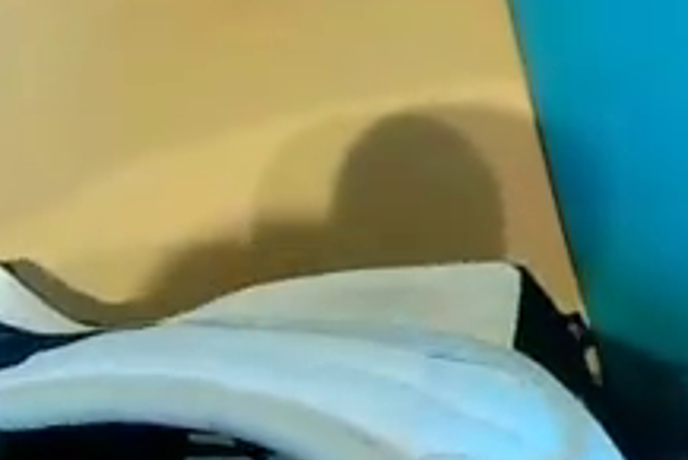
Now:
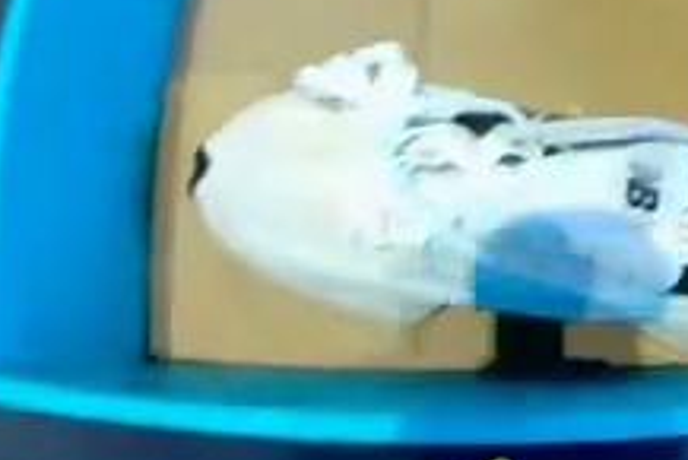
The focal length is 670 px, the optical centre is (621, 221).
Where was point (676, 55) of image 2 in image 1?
[294, 63]
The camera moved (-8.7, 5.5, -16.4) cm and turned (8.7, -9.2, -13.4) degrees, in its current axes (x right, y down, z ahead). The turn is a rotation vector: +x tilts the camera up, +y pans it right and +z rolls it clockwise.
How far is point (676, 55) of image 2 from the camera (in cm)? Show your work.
Same point in image 1: (294, 63)
Lens distortion: too large to triangulate
Estimated depth ≈ 35.8 cm
